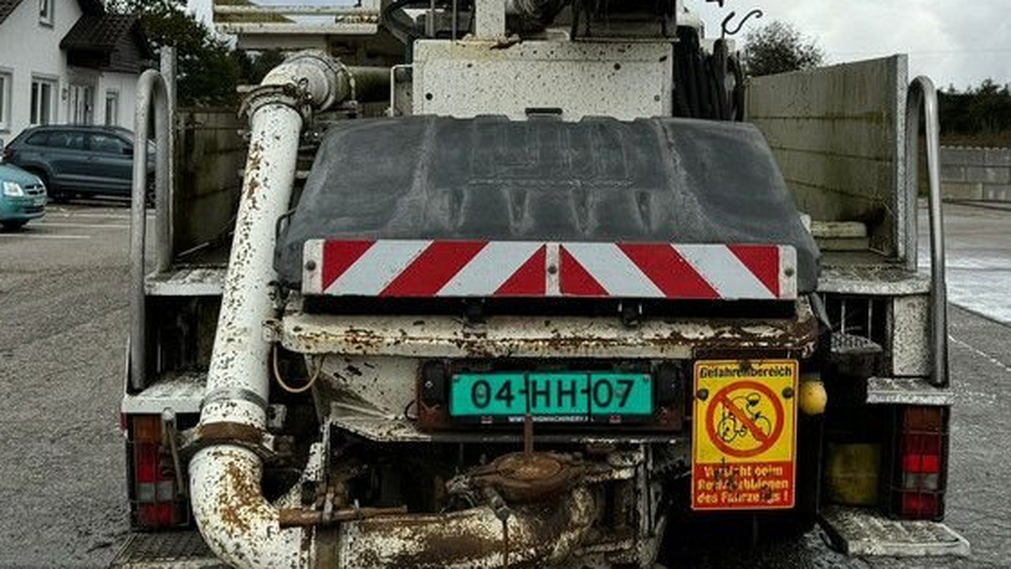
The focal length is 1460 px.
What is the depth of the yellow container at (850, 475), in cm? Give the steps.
Endpoints: (854, 442), (854, 507)
Actual size ≈ 19.1 cm
Size in pixels = 507 − 442 = 65 px
Depth = focal length × actual size ÷ size in pixels = 1460 × 19.1 ÷ 65 = 429.0 cm
